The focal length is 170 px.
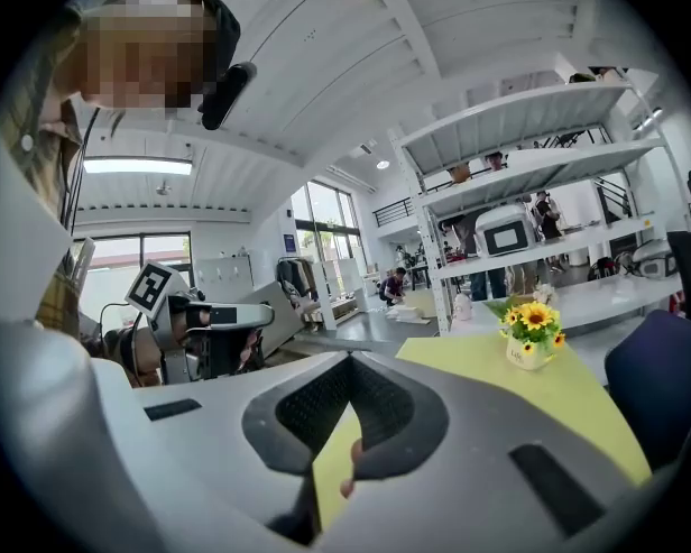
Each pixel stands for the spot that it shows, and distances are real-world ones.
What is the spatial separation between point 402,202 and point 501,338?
7.008 meters

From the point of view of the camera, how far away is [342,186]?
243.06 inches

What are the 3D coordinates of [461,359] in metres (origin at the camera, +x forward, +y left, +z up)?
(0.463, -0.380, -0.277)

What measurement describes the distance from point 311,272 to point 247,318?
382.8cm

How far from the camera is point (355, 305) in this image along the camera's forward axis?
12.029 feet

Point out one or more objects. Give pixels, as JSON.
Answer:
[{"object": "apple", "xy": [348, 485]}]

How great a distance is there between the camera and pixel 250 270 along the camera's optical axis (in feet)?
9.445

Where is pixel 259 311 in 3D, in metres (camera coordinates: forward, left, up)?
(0.199, 0.108, -0.044)

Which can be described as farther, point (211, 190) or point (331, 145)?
point (211, 190)

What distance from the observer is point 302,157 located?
209.1 centimetres

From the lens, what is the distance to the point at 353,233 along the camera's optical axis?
6341 millimetres

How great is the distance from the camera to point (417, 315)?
2175 mm

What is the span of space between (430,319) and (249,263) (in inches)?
122.15

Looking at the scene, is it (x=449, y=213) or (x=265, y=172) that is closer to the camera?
(x=449, y=213)

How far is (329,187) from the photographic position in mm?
5869

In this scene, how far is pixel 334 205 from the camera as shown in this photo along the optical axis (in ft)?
19.460

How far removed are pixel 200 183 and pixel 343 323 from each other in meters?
3.347

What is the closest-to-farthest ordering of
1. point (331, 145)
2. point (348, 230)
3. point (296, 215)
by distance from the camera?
point (331, 145)
point (296, 215)
point (348, 230)
